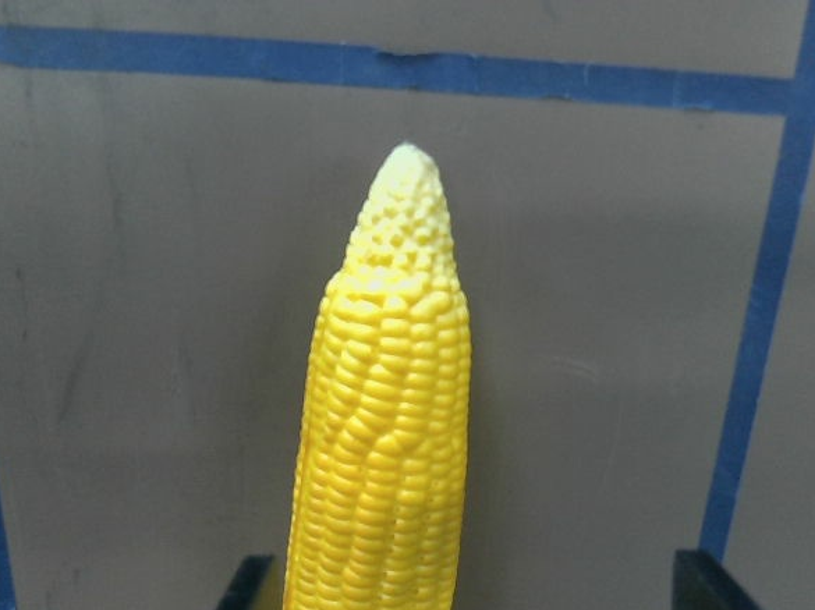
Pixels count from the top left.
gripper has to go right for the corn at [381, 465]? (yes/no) no
